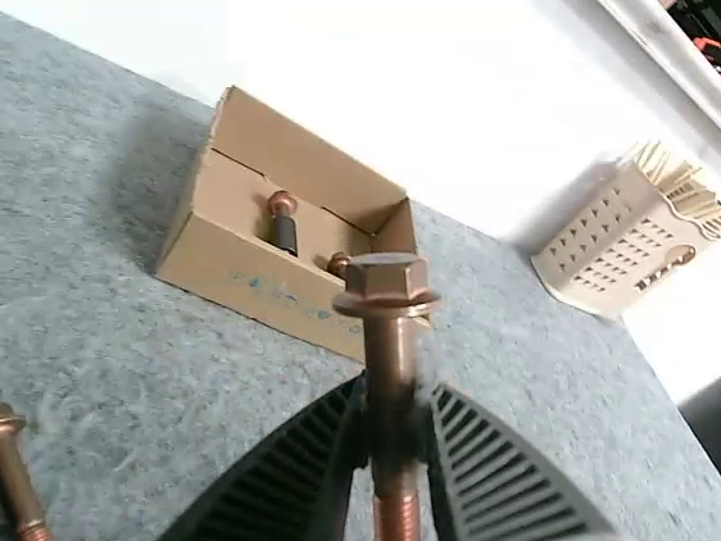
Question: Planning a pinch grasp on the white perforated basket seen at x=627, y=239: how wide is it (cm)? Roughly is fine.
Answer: 13 centimeters.

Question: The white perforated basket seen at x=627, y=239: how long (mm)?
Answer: 197 millimeters.

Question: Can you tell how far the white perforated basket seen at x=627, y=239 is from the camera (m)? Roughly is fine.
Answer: 0.61 meters.

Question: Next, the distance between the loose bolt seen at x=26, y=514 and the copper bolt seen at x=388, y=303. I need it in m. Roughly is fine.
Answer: 0.16 meters.

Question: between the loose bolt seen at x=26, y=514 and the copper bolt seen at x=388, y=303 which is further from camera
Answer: The loose bolt.

